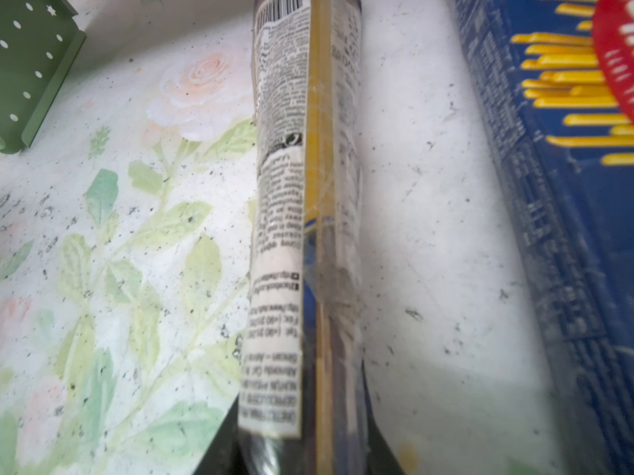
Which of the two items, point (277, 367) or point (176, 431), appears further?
point (176, 431)

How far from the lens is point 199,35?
0.831 feet

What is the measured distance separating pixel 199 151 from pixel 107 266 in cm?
9.5

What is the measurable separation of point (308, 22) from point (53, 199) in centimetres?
23.6

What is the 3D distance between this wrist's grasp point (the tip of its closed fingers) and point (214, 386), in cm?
5.0

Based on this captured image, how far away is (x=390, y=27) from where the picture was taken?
0.191 meters

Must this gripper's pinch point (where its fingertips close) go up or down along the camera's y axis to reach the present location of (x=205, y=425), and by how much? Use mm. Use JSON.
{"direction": "down", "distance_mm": 24}

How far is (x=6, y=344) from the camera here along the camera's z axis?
156 millimetres

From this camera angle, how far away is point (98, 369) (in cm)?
13.5

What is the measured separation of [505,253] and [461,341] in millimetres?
40

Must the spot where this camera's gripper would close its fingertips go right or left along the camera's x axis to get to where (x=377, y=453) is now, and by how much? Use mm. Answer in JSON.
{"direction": "right", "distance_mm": 23}

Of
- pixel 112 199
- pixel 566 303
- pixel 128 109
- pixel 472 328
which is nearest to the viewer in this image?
pixel 566 303

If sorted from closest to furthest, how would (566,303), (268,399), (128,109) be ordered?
(268,399) < (566,303) < (128,109)

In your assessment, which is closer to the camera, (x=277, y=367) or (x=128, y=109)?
(x=277, y=367)

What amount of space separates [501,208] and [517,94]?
0.043 meters

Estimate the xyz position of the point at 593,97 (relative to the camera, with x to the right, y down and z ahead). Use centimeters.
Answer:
(8.9, -4.2, 9.6)

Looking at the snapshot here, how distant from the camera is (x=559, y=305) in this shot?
3.38 inches

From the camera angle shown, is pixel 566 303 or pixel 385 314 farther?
pixel 385 314

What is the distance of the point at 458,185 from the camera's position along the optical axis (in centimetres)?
13.4

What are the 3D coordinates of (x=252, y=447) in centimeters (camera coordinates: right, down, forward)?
(-1.5, 4.6, 5.9)

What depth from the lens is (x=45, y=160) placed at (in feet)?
0.761

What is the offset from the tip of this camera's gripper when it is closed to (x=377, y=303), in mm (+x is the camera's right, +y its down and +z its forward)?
(34, -27, 28)

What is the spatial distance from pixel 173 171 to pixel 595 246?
0.214 meters

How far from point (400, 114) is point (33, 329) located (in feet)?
0.854

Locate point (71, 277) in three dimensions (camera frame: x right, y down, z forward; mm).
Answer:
(-166, 25, 166)

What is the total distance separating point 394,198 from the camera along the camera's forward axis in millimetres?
139

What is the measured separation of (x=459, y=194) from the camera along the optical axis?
0.132 m
